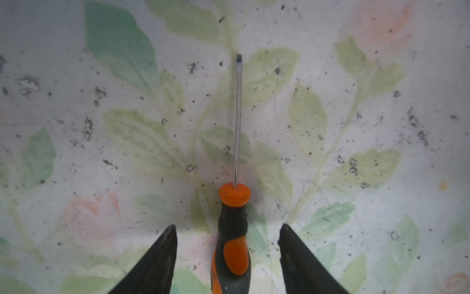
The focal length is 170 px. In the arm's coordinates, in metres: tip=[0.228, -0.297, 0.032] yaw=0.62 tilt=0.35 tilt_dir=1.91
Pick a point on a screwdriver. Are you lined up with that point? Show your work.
Screwdriver: pixel (232, 254)
Going straight down, the gripper lands at: (227, 233)
Gap right in the image ≈ 0.003 m
Gap up in the image ≈ -0.012 m
Image right, in the arm's axes = (cos(yaw), sin(yaw)) = (cos(0.62), sin(0.62)) = (0.814, 0.581)
Image up, in the arm's axes = (-sin(yaw), cos(yaw)) = (-0.581, 0.814)
Move = gap right × image right + gap up × image up = 0.003 × (0.814, 0.581) + (-0.012) × (-0.581, 0.814) = (0.009, -0.008) m
Target = tip + move = (0.228, -0.297) + (0.009, -0.008) = (0.237, -0.305) m
Distance to move = √(0.009² + (-0.008)²) = 0.012 m
Lined up (within 0.02 m)? 0.012 < 0.02, so yes
